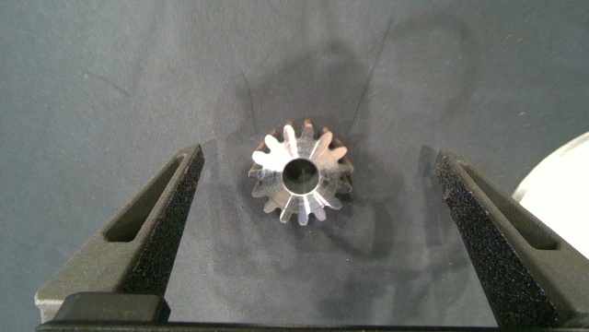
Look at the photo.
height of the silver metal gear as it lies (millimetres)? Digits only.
25
